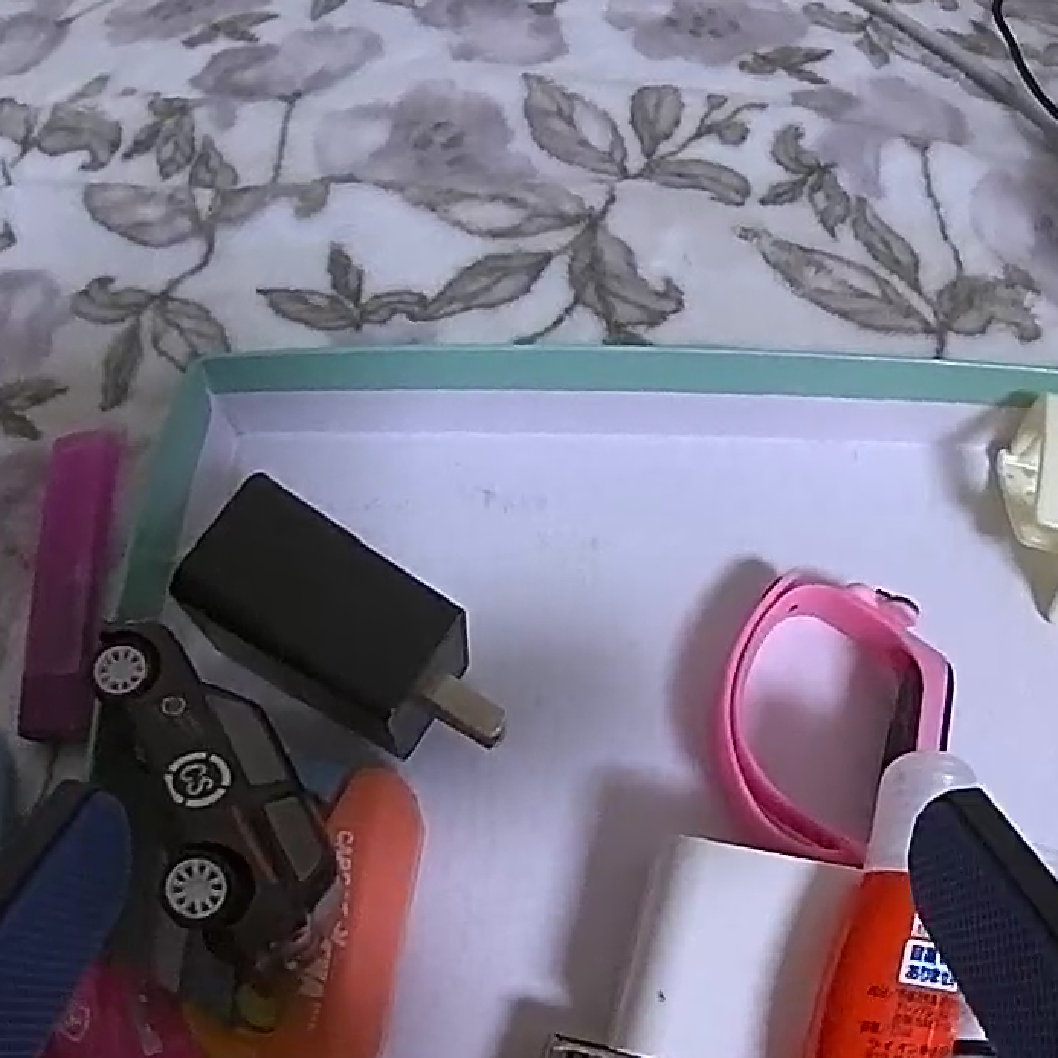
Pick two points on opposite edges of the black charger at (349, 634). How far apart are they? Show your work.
Physical size ≈ 6.9 cm
Endpoints: (201, 535), (500, 736)
Apparent size = sqrt((500 - 201)^2 + (736 - 535)^2) = 360 px
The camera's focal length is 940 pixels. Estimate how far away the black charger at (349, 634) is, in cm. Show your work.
Distance from the camera = focal length * physical size / apparent size = 940 * 6.9 / 360 = 18.0 cm
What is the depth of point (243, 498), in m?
0.177
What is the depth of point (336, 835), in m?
0.165
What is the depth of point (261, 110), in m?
0.294
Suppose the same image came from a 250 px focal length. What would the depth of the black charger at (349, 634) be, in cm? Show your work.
Distance from the camera = focal length * physical size / apparent size = 250 * 6.9 / 360 = 4.8 cm
